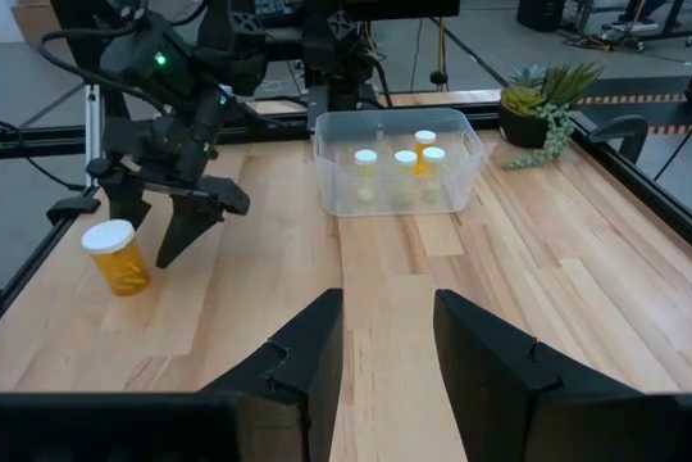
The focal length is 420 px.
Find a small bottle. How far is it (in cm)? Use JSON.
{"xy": [432, 153], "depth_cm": 50.3}
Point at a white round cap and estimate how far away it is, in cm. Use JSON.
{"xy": [110, 235], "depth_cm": 39.4}
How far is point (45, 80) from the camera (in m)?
3.58
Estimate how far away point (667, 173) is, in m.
2.27
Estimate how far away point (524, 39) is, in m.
4.32
